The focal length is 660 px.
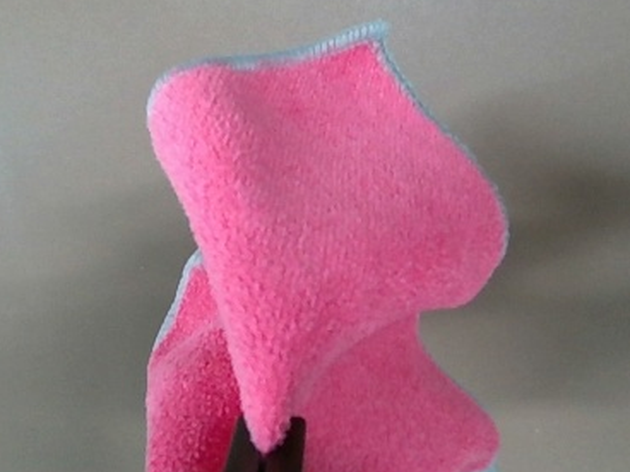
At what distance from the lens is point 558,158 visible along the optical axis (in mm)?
390

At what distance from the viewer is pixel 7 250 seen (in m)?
0.55

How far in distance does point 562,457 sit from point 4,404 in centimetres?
46.8

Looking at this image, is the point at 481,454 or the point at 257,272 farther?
the point at 481,454

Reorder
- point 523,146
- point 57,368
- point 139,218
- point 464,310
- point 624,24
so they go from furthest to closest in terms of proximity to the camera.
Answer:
1. point 57,368
2. point 139,218
3. point 464,310
4. point 523,146
5. point 624,24

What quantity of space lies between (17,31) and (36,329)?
0.790ft

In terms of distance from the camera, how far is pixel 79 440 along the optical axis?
57.5 cm

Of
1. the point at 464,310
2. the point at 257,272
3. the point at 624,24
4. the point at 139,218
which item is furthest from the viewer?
the point at 139,218

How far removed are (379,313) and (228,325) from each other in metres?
0.04

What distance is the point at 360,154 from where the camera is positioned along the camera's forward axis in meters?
0.18

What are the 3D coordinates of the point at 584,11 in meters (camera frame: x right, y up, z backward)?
(0.150, 0.126, -0.364)

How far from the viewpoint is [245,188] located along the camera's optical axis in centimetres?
16.2

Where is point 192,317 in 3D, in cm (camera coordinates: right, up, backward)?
(-3.3, -2.2, -18.2)

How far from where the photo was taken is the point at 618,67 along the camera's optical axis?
0.37m

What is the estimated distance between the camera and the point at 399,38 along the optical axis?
40.0cm

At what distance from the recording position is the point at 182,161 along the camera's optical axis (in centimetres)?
16.6

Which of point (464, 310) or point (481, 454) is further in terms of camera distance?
point (464, 310)

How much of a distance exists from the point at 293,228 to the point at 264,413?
4.4 cm

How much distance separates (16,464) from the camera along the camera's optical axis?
612 millimetres

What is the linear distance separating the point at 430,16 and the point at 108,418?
40.7 cm

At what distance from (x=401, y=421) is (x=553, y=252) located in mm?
253

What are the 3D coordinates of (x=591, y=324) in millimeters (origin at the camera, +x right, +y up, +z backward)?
(172, -55, -411)

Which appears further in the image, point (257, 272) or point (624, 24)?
point (624, 24)
